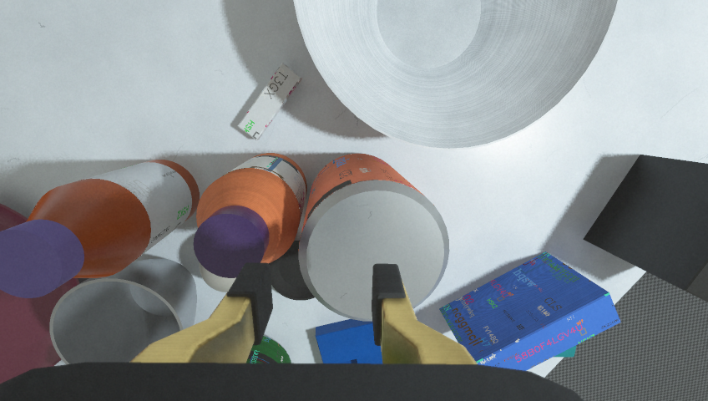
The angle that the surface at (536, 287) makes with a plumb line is 0°.
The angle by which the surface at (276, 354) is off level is 90°.
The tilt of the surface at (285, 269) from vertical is 90°.
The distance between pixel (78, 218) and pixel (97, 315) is 13.2 cm.
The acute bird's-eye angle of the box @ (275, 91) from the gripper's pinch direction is 52°.
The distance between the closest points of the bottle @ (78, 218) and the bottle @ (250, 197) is 2.8 cm.
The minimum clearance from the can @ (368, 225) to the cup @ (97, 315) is 9.5 cm.
